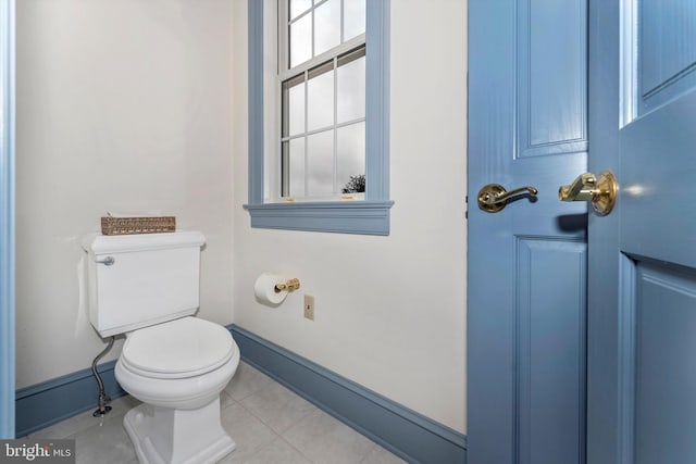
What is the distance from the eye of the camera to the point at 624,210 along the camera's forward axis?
1.46ft

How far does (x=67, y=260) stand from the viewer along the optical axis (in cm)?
132

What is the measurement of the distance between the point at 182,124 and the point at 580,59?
1.78m

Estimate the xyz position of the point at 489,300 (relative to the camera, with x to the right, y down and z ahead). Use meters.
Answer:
(0.37, 0.18, 0.76)

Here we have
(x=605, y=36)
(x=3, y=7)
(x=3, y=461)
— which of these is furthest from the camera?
(x=3, y=461)

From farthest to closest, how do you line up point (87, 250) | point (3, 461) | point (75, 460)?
point (87, 250) > point (75, 460) > point (3, 461)

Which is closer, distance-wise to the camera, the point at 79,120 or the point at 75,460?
the point at 75,460

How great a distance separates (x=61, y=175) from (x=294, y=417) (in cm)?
152

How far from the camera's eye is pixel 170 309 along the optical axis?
1434mm

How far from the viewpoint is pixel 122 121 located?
144 centimetres

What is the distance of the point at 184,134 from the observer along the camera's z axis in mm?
1656

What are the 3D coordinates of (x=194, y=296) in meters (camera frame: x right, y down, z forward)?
(-0.81, 0.34, 1.52)

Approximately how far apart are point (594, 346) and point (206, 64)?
215cm

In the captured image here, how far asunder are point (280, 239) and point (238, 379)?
0.84 meters

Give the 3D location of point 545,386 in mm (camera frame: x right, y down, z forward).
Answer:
(464, 363, 684)

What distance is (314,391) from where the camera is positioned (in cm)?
144

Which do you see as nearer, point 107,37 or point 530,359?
point 530,359

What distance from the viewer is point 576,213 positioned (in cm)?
63

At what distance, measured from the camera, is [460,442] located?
3.15 ft

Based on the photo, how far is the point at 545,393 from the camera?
0.69 m

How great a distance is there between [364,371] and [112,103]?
174 centimetres

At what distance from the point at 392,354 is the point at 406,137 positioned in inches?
33.4

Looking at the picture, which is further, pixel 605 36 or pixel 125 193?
pixel 125 193
